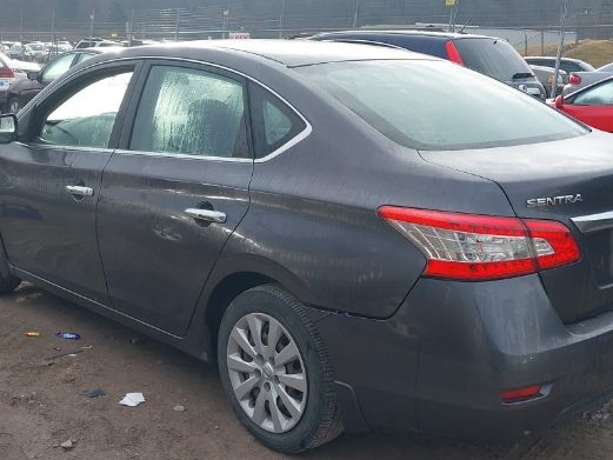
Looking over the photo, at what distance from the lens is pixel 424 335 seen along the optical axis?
272cm

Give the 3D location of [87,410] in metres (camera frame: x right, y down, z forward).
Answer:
(-1.04, 0.85, 3.84)

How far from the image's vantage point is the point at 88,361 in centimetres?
440

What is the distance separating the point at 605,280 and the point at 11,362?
3.11 meters

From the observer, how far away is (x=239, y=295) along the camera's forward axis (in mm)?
3424

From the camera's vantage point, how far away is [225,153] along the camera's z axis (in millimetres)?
3544

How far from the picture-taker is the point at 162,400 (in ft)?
12.9

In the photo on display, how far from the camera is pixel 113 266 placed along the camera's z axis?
13.4 feet

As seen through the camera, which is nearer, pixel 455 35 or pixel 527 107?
pixel 527 107

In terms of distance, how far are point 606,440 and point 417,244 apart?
1491 mm

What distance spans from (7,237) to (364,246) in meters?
2.95

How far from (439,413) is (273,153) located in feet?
4.11

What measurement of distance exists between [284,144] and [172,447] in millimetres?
1389

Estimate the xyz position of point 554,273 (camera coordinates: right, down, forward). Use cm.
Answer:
(84, 15, 273)

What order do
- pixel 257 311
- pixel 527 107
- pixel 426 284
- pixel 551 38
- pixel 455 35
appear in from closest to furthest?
pixel 426 284, pixel 257 311, pixel 527 107, pixel 455 35, pixel 551 38

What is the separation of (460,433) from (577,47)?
122 ft

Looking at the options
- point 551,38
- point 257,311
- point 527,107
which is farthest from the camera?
point 551,38

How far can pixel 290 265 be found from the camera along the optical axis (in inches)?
122

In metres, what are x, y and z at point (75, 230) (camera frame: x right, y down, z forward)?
(-1.22, 0.00, 4.33)

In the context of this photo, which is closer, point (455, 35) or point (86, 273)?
point (86, 273)

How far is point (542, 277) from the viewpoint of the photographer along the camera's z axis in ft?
8.88

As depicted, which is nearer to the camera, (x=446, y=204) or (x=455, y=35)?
(x=446, y=204)

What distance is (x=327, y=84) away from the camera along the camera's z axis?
3.43 meters
